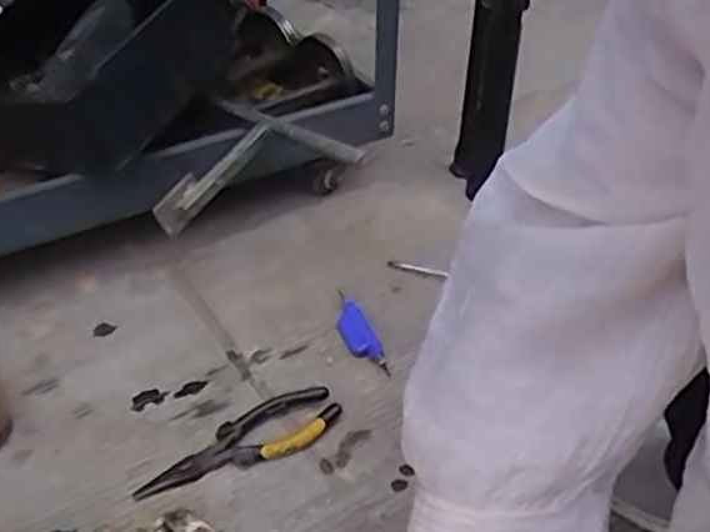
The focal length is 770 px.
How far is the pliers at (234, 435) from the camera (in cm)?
62.4
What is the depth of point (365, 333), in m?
0.724
